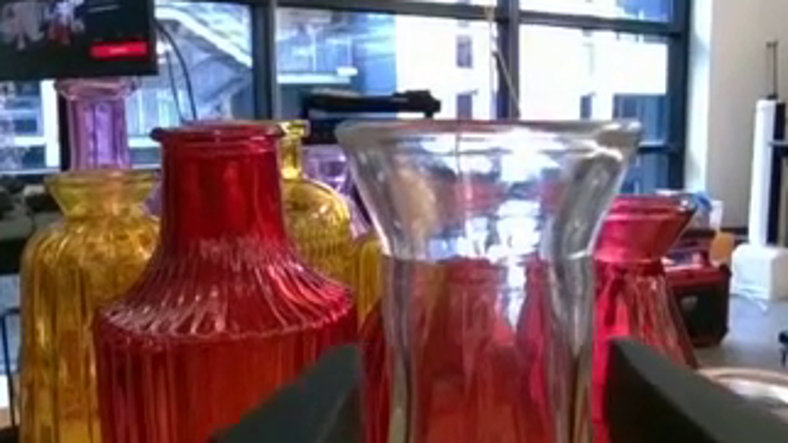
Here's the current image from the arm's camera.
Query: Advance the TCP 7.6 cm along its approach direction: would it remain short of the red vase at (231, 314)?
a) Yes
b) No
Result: b
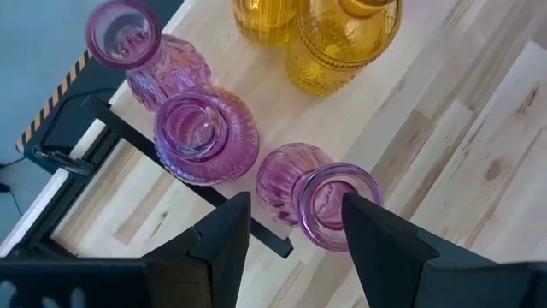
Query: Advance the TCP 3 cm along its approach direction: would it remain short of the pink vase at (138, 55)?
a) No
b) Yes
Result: b
